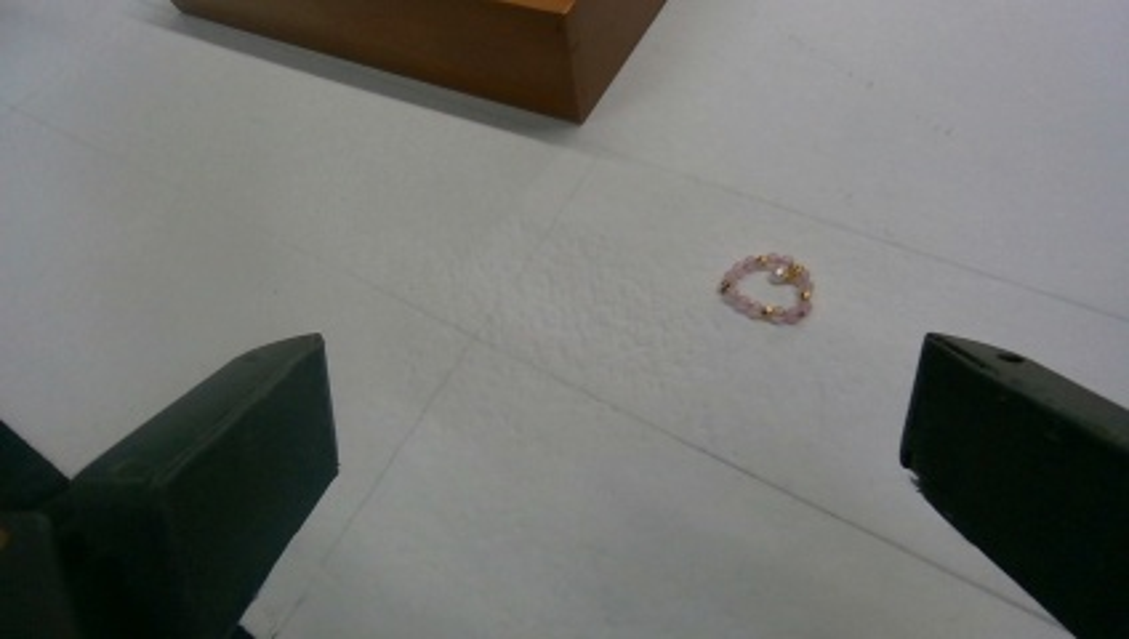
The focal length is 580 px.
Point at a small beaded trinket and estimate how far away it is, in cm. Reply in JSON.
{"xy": [789, 272], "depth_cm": 19.3}
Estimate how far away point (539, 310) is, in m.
0.200
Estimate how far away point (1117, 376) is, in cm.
16.4
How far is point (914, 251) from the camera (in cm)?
19.1
